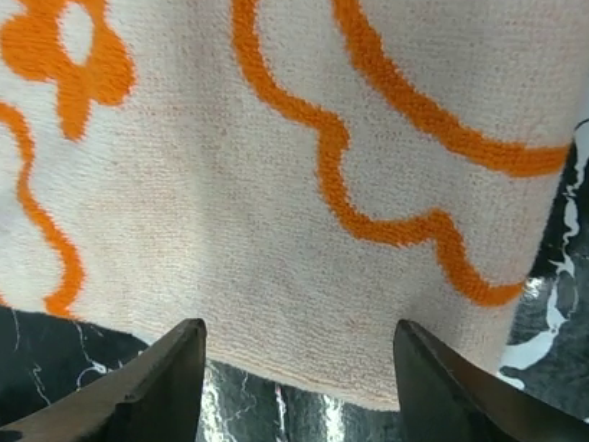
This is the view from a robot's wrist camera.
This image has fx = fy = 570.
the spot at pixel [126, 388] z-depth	4 inches
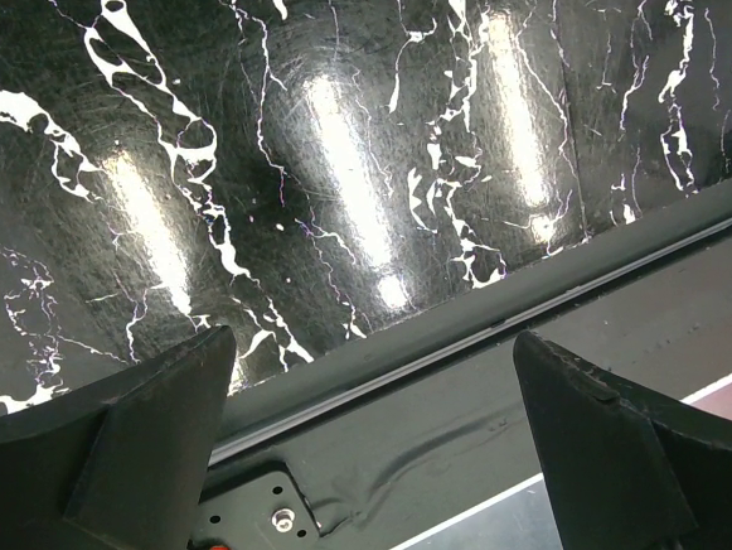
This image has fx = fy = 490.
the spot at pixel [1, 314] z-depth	10 inches
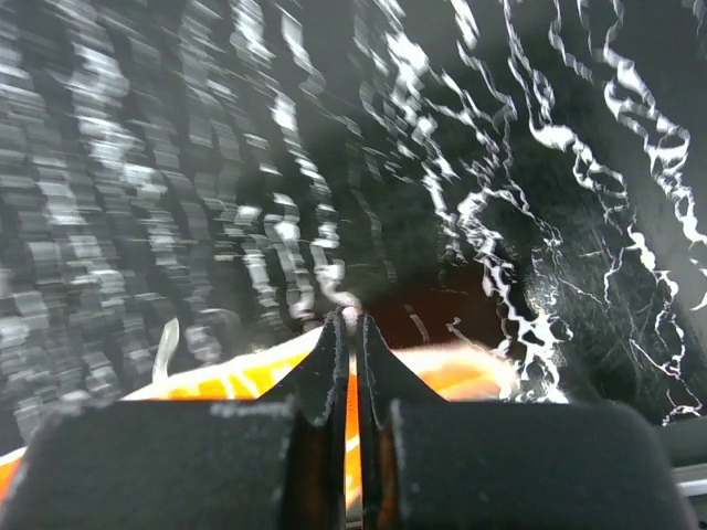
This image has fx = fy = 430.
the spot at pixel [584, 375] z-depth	13 inches
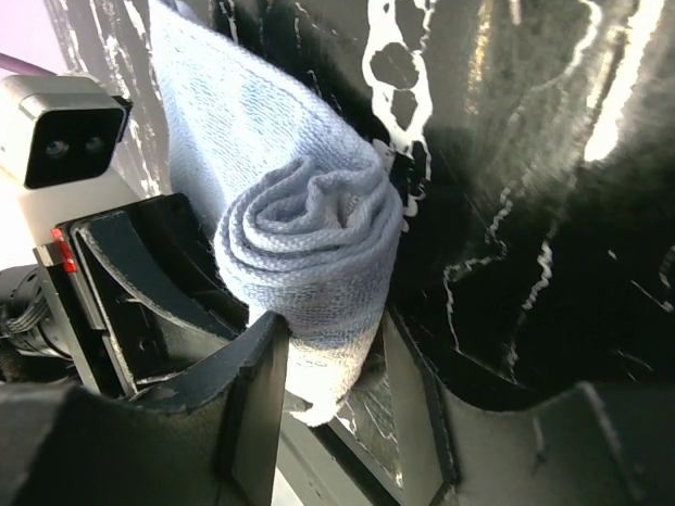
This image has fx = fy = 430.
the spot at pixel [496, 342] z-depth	5 inches
